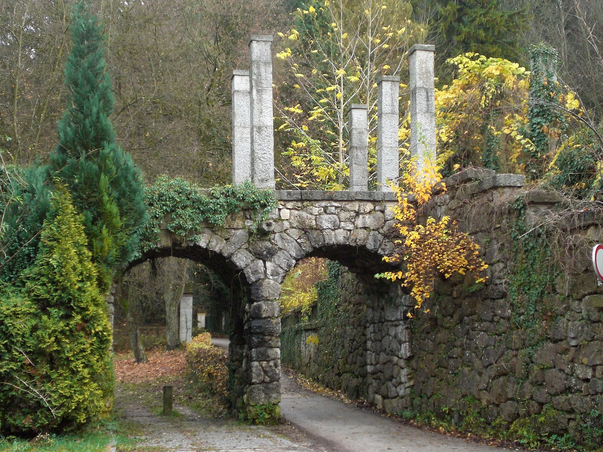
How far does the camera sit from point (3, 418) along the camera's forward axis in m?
6.98

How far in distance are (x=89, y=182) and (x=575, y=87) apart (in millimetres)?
9179

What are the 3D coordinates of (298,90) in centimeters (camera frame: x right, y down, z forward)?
(-9, -428, 2012)

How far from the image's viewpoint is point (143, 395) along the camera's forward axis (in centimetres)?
1450

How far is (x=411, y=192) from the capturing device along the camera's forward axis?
391 inches

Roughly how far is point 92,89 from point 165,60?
25.3ft

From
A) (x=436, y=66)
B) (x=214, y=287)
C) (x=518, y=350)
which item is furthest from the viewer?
(x=214, y=287)

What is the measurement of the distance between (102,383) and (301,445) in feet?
8.46

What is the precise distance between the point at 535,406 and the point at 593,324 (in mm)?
1229

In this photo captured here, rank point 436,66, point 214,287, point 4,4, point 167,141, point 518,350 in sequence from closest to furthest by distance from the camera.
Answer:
point 518,350, point 4,4, point 167,141, point 436,66, point 214,287

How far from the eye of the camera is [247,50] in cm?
1850

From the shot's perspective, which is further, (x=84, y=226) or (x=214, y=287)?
(x=214, y=287)

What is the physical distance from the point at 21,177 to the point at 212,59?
1079 centimetres

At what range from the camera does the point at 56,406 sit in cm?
714

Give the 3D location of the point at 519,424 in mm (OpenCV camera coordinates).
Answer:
(2434, 2217, 7109)

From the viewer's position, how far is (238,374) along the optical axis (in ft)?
35.7

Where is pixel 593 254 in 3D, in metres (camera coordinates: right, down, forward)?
(2.65, 0.26, 5.79)

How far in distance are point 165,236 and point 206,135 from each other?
327 inches

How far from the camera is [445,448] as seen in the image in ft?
23.9

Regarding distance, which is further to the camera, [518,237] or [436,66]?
[436,66]

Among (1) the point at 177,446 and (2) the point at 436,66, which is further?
(2) the point at 436,66

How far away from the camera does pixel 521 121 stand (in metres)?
11.4

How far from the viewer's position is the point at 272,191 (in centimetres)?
966
